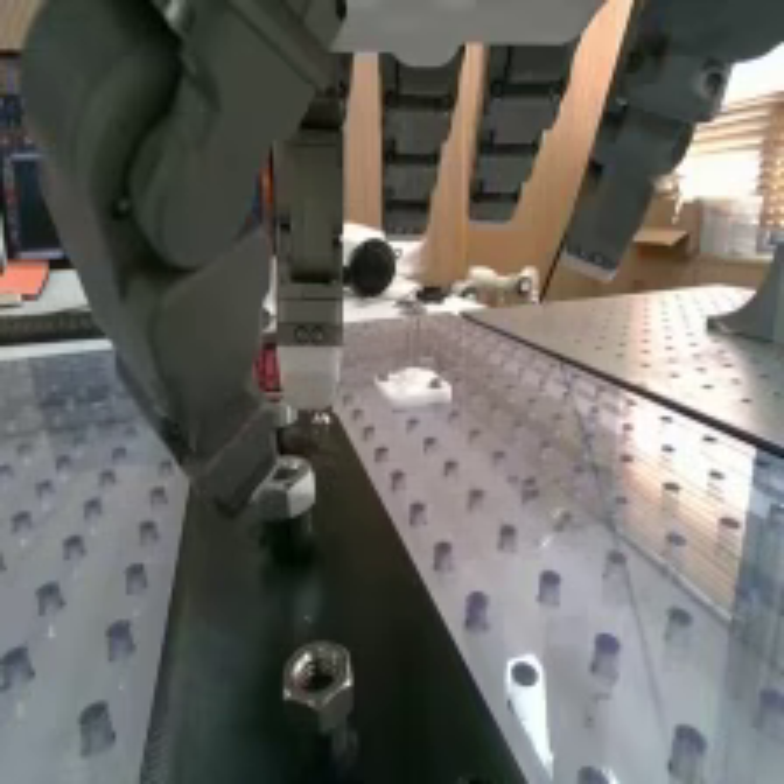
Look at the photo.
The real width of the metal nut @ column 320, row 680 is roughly 12 millimeters.
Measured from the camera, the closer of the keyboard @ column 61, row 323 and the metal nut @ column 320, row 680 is the metal nut.
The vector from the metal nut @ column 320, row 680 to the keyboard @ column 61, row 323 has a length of 970 millimeters.
